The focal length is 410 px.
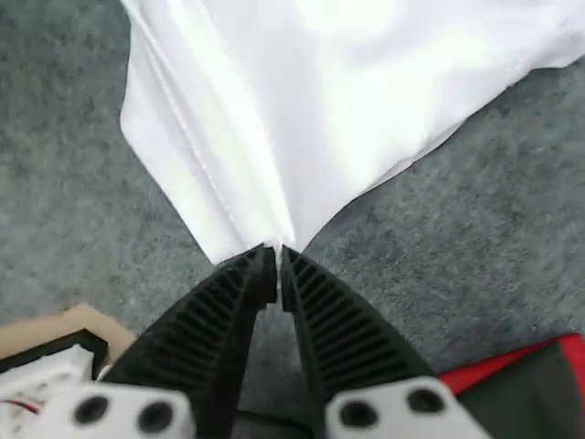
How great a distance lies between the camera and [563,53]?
0.19 meters

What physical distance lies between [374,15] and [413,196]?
0.08 metres

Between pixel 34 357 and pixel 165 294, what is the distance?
0.07 m

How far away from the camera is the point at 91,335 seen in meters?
0.20

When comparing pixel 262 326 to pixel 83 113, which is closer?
pixel 83 113

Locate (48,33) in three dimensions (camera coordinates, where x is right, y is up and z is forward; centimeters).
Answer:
(-9.5, 7.1, 16.4)

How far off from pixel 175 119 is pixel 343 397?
13.3 centimetres

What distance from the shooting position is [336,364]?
3.42 inches

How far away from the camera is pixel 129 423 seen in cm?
7.0

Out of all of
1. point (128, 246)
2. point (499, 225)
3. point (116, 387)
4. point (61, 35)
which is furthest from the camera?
point (499, 225)

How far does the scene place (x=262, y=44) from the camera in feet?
0.56

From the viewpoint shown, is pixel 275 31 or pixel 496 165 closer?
pixel 275 31

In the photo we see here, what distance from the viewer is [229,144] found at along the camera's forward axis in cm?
17.1

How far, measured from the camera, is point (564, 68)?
0.642 feet

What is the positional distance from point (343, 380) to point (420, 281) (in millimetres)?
144

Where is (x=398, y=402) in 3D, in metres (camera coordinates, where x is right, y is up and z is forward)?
(0.020, -0.033, 0.074)

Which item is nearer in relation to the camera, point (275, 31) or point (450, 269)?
point (275, 31)

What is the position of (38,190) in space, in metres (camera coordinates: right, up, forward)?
(-0.107, 0.010, 0.178)

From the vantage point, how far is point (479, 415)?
0.650 feet

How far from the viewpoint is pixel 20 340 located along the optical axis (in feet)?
0.64

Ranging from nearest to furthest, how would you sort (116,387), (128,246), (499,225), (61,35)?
(116,387) < (61,35) < (128,246) < (499,225)

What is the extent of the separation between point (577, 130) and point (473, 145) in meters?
0.06

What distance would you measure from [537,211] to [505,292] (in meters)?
0.05
